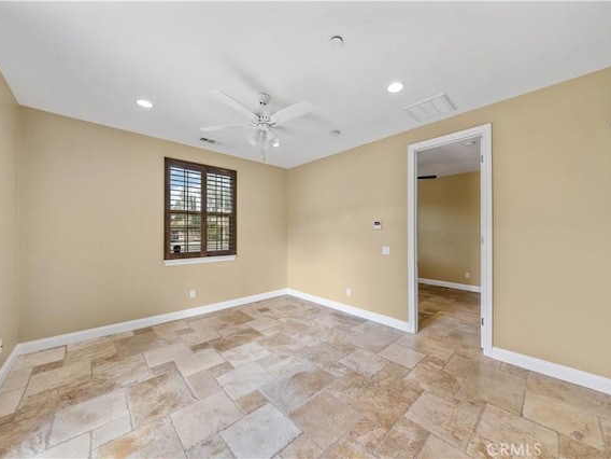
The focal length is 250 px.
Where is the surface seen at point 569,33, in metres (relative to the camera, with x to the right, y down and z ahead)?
(1.94, -1.43, 1.70)

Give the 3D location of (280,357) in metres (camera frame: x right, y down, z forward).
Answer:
(-0.27, 1.43, 2.81)

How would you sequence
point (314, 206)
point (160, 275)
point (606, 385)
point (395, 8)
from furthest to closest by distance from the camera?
point (314, 206) > point (160, 275) > point (606, 385) > point (395, 8)

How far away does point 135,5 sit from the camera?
1.68 metres

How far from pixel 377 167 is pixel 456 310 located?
113 inches

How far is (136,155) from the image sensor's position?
378cm

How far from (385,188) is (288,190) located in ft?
7.96

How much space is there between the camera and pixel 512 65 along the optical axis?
204 centimetres

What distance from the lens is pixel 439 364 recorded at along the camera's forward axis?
8.32ft

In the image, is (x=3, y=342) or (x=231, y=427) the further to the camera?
(x=3, y=342)

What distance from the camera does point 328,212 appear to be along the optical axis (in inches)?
183

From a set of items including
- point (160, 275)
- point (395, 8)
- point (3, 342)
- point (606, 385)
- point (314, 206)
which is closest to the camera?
point (395, 8)

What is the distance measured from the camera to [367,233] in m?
3.98

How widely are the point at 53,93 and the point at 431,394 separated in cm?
474

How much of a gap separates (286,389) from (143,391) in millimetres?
1262

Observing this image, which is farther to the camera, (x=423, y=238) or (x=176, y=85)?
(x=423, y=238)

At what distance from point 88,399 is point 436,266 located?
654 cm

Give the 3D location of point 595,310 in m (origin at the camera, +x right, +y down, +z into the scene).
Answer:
(2.57, 0.72, 2.04)

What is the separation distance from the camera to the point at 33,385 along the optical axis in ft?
8.02

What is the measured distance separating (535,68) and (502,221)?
143 cm

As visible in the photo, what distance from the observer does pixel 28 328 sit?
3095 millimetres

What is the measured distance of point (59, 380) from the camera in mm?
2511
